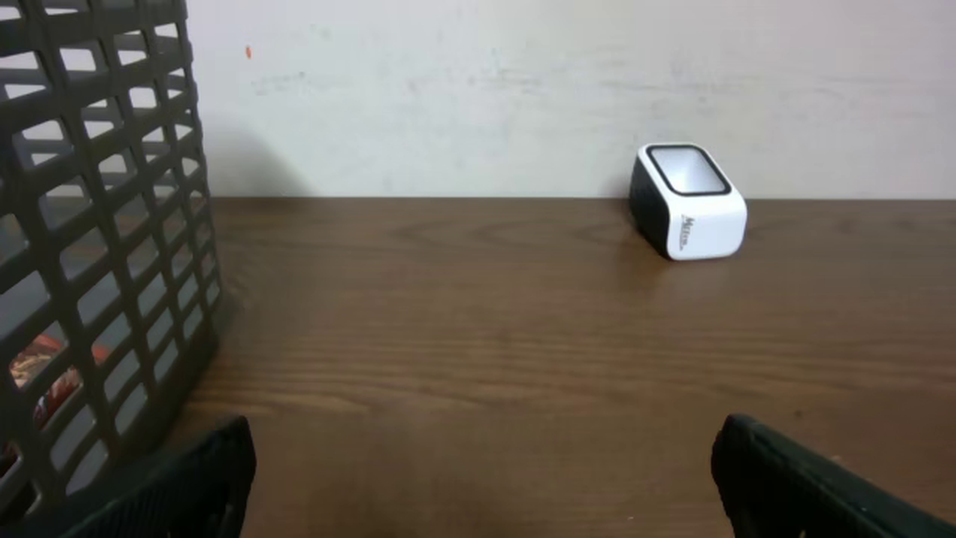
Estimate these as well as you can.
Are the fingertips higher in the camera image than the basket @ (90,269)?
no

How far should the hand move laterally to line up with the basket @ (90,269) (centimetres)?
left 16.2

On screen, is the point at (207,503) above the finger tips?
no

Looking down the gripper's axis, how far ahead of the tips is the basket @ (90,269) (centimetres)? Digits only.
10.8

